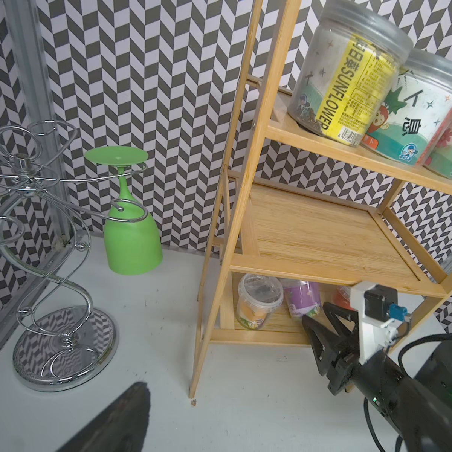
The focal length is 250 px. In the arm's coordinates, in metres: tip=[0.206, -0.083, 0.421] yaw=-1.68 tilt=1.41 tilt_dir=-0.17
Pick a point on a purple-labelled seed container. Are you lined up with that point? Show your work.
Purple-labelled seed container: pixel (301, 290)
Spot straight below the gripper: below the image
Error right in the image ~ 0.132 m
Error up in the image ~ 0.241 m
Image right, in the arm's axes = (cos(yaw), sin(yaw)) = (cos(-1.68), sin(-1.68)) = (-0.109, -0.994)
Image up, in the arm's axes = (-sin(yaw), cos(yaw)) = (0.994, -0.109)
Move = error right * image right + error up * image up = 0.132 * (-0.109, -0.994) + 0.241 * (0.994, -0.109) = (0.225, -0.157) m
Goal = tip + move = (0.206, -0.083) + (0.225, -0.157) = (0.431, -0.240) m
Distance to move = sqrt(0.225**2 + (-0.157)**2) = 0.274 m
Lined up (within 0.02 m)? 0.274 >= 0.02, so no
